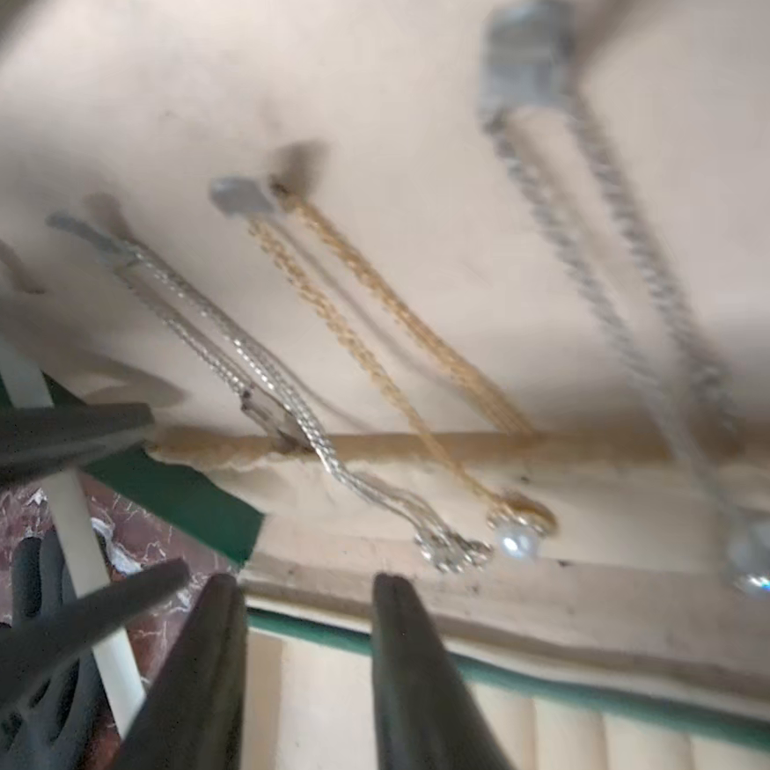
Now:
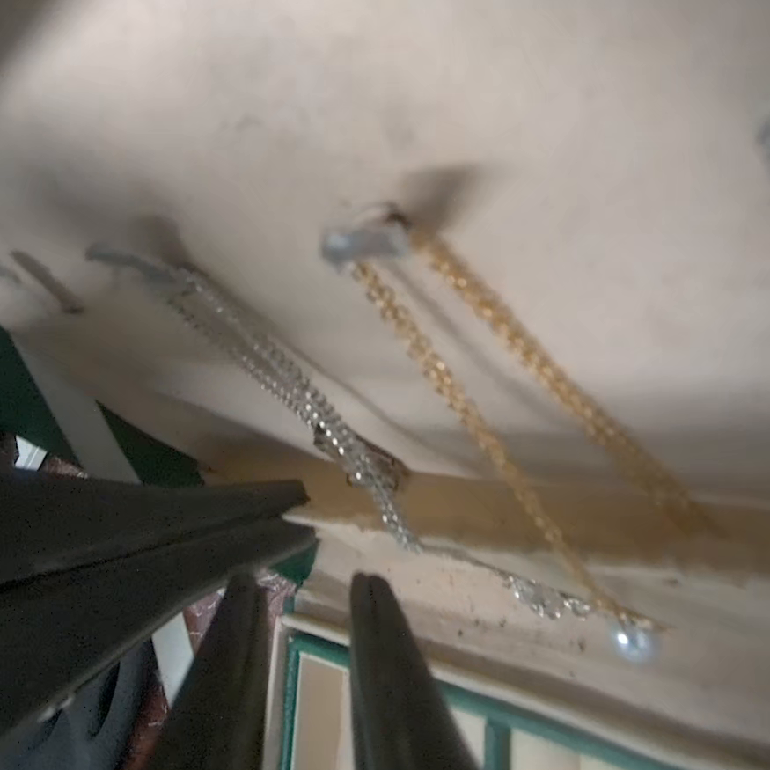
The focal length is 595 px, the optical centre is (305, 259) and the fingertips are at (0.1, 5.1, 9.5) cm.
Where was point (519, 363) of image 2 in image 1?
[383, 309]
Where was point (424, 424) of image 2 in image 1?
[330, 387]
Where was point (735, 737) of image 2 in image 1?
[591, 649]
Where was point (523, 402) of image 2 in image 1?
[394, 346]
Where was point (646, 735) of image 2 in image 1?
[524, 656]
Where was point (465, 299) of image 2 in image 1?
[334, 253]
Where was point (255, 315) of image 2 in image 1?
[187, 284]
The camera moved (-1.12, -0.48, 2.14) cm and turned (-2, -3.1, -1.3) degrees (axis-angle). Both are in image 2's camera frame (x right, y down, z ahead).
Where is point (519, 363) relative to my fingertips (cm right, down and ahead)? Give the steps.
In image 1: (383, 309)
Lens distortion: small
With the camera's turn undone = (383, 309) rotated by (2, 3.1, 1.3) degrees = (415, 291)
Shift in x = 415 - 519 = -104 px
Pixels from centre = 415 - 305 = 110 px
Depth = (focal length * move right - pixels from centre * move ahead) / shift = (595 * (-1.12) - 110 * 2.14) / (-104) = (-666.4 - 235.4) / (-104) = -901.8 / (-104) = 8.7 cm
Right of the camera = (x - centre x) * depth / focal length = (519 - 305) * 8.7 / 595 = 3.1 cm
Down from the camera = (y - centre y) * depth / focal length = (363 - 259) * 8.7 / 595 = 1.5 cm
From the fingertips = (right, down, depth) - fingertips = (3.1, 1.5, 8.7) - (0.1, 5.1, 9.5) = (3.0, -3.6, -0.8) cm
If I closed now, would that point be between the fingertips? no
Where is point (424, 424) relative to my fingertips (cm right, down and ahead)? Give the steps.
In image 1: (330, 387)
Lens distortion: small
With the camera's turn undone = (330, 387) rotated by (2, 3.1, 1.3) degrees = (359, 367)
Shift in x = 359 - 424 = -65 px
Pixels from centre = 359 - 305 = 54 px
Depth = (focal length * move right - pixels from centre * move ahead) / shift = (595 * (-1.12) - 54 * 2.14) / (-65) = (-666.4 - 115.56) / (-65) = -781.96 / (-65) = 12.0 cm
Right of the camera ≈ 2.4 cm
Down from the camera ≈ 3.1 cm
From the fingertips = (right, down, depth) - fingertips = (2.4, 3.1, 12.0) - (0.1, 5.1, 9.5) = (2.3, -2.0, 2.5) cm
If I closed now, would that point be between the fingertips? no
